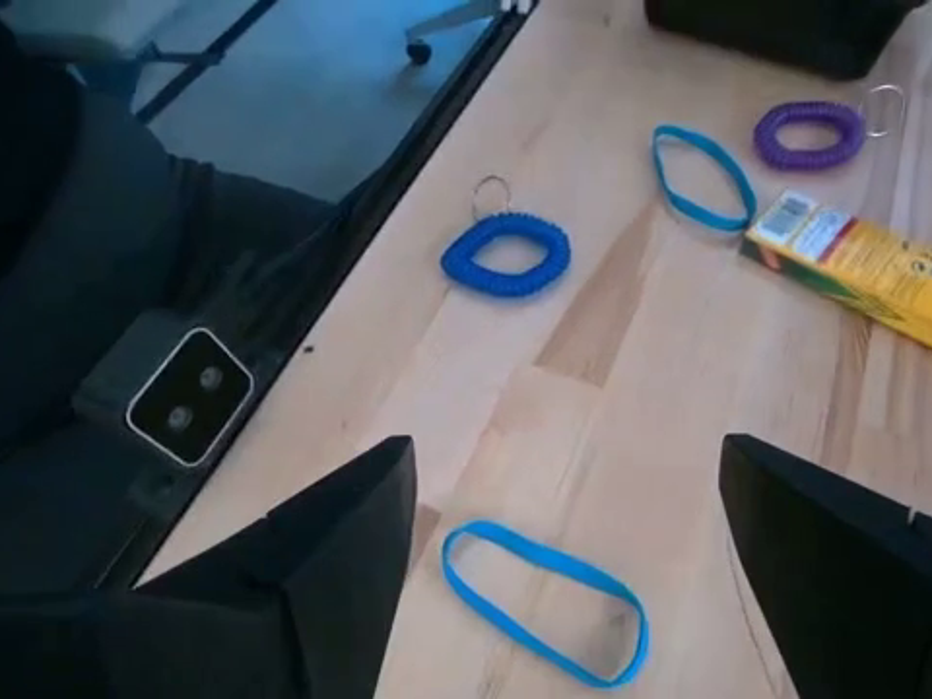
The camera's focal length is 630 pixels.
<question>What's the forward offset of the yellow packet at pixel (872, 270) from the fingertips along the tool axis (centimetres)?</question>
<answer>Around 15.6 centimetres forward.</answer>
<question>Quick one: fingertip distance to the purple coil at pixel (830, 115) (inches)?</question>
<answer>About 11.5 inches.</answer>
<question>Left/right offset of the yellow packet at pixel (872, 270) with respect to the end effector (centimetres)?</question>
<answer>13.2 centimetres to the right to line up with the yellow packet at pixel (872, 270).</answer>
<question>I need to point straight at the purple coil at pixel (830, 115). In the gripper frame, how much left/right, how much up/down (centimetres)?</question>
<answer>To line the gripper up with the purple coil at pixel (830, 115) in its own frame, it should move 14.6 centimetres to the right and 5.6 centimetres up.</answer>
